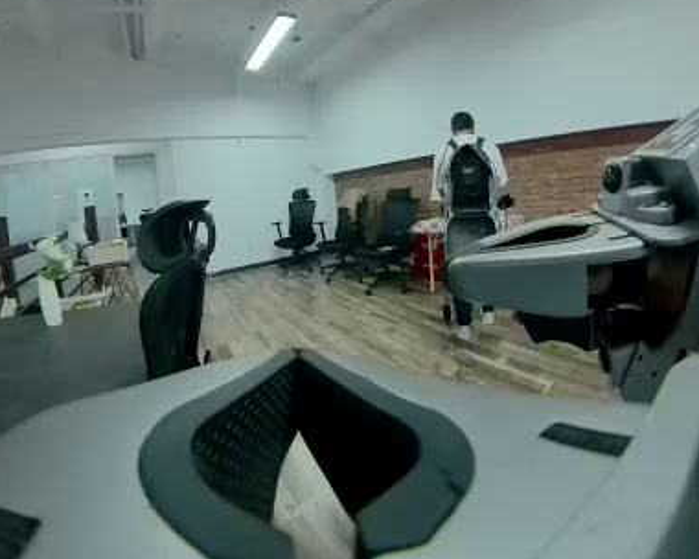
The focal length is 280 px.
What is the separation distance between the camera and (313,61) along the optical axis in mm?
3157

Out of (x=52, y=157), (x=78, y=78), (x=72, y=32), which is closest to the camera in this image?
(x=72, y=32)

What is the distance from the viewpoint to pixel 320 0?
1519mm

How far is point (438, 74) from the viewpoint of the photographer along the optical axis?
7.679 ft

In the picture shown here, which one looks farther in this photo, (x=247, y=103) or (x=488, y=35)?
(x=247, y=103)

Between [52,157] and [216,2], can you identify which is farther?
[52,157]

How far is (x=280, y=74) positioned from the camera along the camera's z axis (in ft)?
11.232

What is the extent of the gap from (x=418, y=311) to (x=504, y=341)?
31.68 inches

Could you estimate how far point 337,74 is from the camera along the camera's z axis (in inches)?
131.01

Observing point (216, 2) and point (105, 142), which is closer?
point (216, 2)

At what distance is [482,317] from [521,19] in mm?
2544

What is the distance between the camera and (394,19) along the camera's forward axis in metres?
2.322

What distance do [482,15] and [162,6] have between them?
336.8cm

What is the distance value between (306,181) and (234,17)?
2642 mm

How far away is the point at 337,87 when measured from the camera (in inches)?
135.06

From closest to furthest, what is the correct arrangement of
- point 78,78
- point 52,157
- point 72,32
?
point 72,32
point 78,78
point 52,157

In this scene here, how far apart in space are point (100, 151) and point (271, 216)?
3.416 m

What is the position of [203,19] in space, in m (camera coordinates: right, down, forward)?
(-1.635, -2.959, 1.993)

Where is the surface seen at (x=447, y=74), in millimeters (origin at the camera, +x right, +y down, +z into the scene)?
(1086, -1989, 2275)

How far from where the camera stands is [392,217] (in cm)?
316.6

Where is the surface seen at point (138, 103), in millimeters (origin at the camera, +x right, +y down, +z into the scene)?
(-2765, -2205, 2493)

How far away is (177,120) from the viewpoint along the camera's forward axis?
9.422 feet

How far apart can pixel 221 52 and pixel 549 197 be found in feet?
14.375
